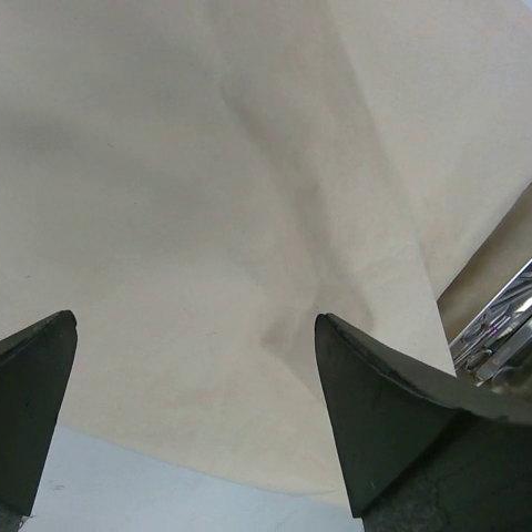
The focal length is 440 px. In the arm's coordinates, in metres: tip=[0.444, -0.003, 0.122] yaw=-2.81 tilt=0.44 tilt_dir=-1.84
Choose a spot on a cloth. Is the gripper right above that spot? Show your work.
Cloth: at (195, 174)
Spot straight below the gripper: (156, 209)
Gap right in the picture ≈ 0.022 m
Gap up in the picture ≈ 0.018 m
Picture right, in the arm's axes = (cos(yaw), sin(yaw)) = (cos(-2.81), sin(-2.81)) = (-0.946, -0.326)
Picture up, in the arm's axes = (-sin(yaw), cos(yaw)) = (0.326, -0.946)
Move = gap right × picture right + gap up × picture up = 0.022 × (-0.946, -0.326) + 0.018 × (0.326, -0.946) = (-0.015, -0.024) m
New position = tip + move = (0.444, -0.003) + (-0.015, -0.024) = (0.429, -0.027) m
Length of the move = √((-0.015)² + (-0.024)²) = 0.028 m
Lined up (within 0.02 m)? 0.028 ≥ 0.02, so no
